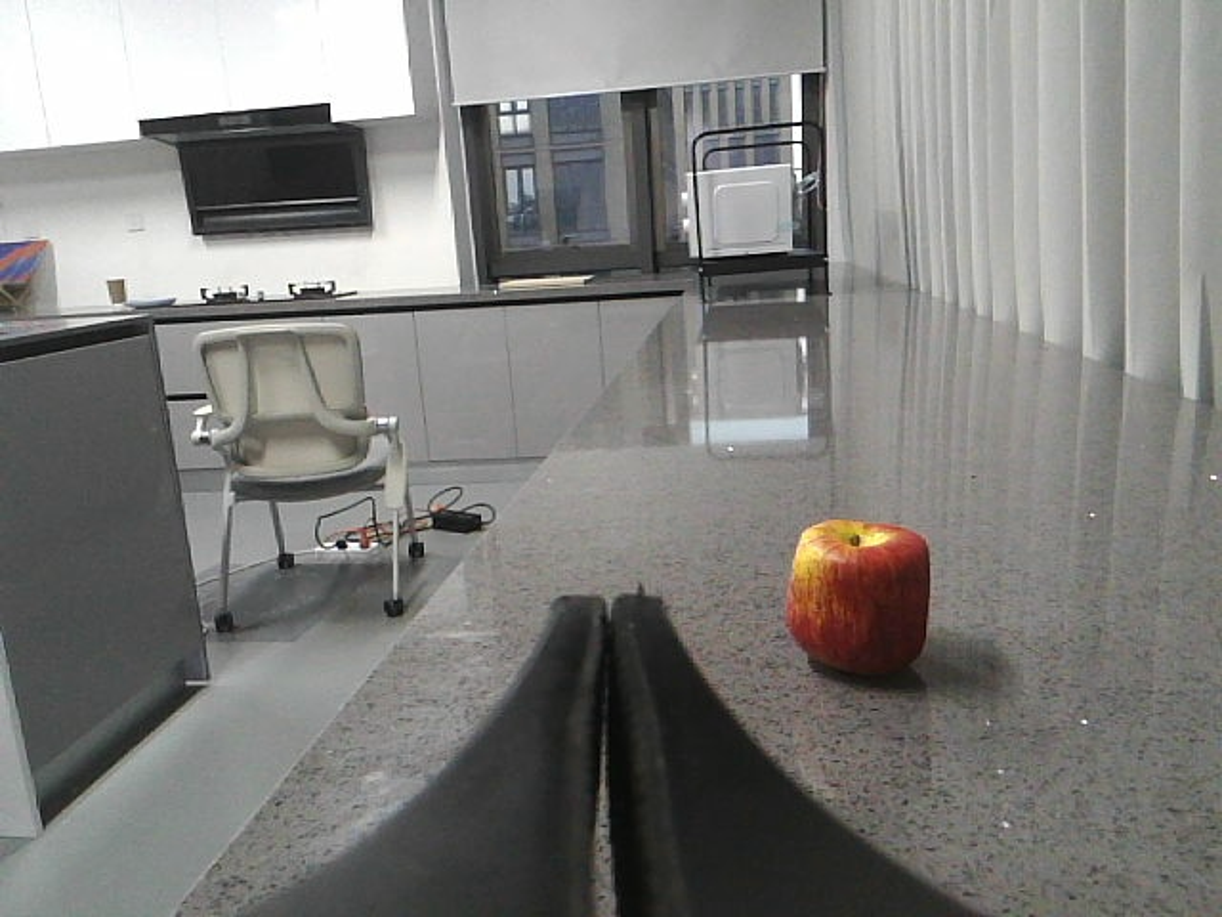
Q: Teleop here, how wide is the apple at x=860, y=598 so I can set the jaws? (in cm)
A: 6.3 cm
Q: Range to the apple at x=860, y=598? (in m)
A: 0.418 m
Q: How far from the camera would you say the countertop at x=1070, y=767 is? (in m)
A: 0.355 m
